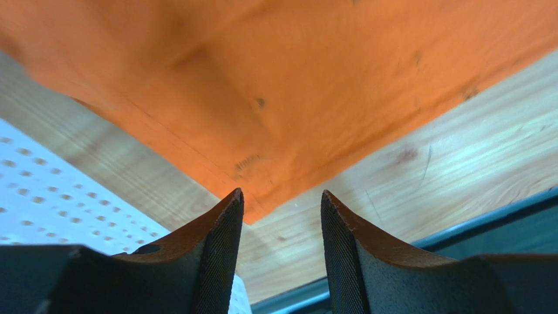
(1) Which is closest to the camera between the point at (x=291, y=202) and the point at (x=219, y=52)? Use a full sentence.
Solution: Between the point at (x=291, y=202) and the point at (x=219, y=52), the one more in the foreground is the point at (x=219, y=52).
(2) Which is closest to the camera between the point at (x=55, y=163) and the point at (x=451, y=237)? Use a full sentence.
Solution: Between the point at (x=55, y=163) and the point at (x=451, y=237), the one more in the foreground is the point at (x=55, y=163).
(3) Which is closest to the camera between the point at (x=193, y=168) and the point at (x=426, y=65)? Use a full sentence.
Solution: Between the point at (x=193, y=168) and the point at (x=426, y=65), the one more in the foreground is the point at (x=426, y=65).
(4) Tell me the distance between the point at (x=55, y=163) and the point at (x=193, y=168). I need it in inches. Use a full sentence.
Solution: The straight-line distance between the point at (x=55, y=163) and the point at (x=193, y=168) is 3.5in.
